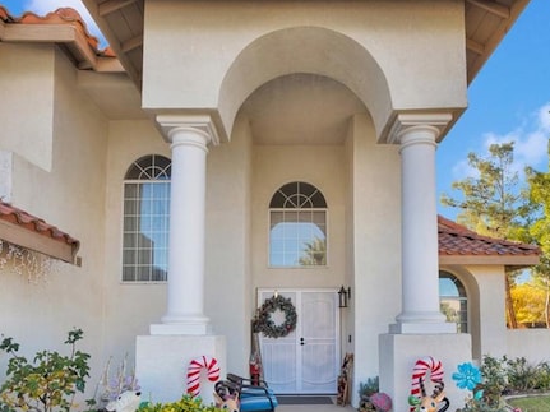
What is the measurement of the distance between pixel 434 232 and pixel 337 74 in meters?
2.63

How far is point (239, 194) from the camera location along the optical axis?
10654mm

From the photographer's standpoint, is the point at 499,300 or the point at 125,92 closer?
the point at 125,92

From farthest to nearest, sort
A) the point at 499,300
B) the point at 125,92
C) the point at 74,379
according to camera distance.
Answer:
1. the point at 499,300
2. the point at 125,92
3. the point at 74,379

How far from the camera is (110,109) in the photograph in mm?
10791

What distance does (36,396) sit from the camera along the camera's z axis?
6.28 m

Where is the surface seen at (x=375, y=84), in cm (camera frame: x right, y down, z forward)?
(127, -152, 741)

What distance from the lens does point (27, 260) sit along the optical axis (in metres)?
7.93

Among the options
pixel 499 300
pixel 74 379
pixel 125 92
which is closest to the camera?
pixel 74 379

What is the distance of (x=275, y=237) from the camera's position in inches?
485

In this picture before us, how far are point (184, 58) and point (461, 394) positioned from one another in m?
4.92

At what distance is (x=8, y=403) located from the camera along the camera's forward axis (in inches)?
238

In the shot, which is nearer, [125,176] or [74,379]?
[74,379]

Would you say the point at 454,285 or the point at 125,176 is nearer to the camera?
the point at 125,176

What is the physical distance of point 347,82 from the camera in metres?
8.10

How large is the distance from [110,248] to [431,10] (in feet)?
23.1

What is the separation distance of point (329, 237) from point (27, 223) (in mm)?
6441

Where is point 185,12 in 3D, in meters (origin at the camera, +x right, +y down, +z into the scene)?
(-1.05, -2.30, 7.12)

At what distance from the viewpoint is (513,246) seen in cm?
1246

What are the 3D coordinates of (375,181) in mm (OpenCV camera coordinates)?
(1790, -430, 10443)

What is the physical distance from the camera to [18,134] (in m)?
9.00

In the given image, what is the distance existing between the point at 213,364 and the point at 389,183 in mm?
5224

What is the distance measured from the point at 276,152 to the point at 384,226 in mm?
3114
